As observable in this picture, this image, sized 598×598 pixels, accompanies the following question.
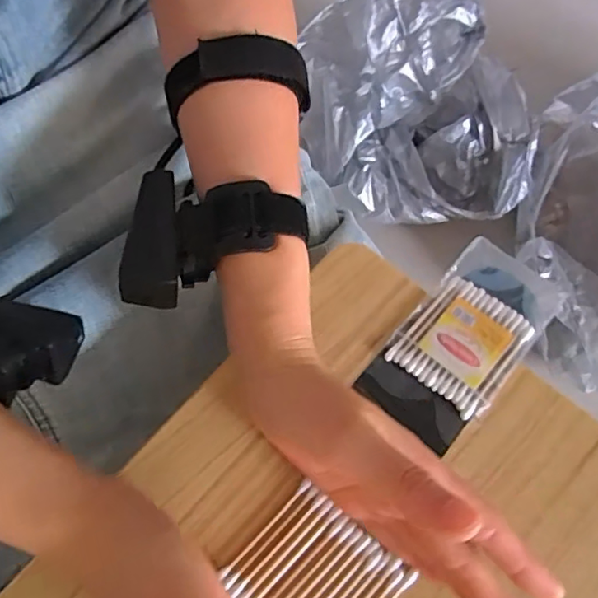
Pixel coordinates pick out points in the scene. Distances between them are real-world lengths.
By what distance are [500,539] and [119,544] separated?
0.157 metres

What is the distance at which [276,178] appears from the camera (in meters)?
0.274

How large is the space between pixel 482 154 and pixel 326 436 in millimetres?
850

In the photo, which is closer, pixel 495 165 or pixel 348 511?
pixel 348 511

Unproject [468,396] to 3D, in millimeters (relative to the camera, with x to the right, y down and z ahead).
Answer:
(95, 55, 311)

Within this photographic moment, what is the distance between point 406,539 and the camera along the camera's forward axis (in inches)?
10.36

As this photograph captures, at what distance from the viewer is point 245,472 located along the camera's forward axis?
0.299 m

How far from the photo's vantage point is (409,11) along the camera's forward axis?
0.848 metres

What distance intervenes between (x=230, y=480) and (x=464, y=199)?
744 millimetres

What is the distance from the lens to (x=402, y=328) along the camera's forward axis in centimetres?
33.0

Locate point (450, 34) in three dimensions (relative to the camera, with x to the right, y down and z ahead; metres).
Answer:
(0.277, -0.483, 1.007)

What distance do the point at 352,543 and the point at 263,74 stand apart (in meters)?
0.240

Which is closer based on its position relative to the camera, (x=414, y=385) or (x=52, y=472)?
(x=52, y=472)

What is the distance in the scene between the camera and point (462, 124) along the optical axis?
0.903 meters

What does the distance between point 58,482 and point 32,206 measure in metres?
0.200

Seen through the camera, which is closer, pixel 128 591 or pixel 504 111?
pixel 128 591

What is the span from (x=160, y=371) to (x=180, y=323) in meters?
0.039

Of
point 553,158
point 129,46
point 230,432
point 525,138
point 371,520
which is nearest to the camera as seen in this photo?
point 371,520

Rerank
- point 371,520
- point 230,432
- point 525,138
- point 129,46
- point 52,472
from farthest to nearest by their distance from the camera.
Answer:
point 525,138
point 129,46
point 230,432
point 371,520
point 52,472

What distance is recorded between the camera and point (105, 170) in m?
0.365

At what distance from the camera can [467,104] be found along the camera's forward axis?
98.0cm

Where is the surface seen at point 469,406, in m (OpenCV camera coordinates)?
(0.096, 0.060, 0.308)

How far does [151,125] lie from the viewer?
373mm
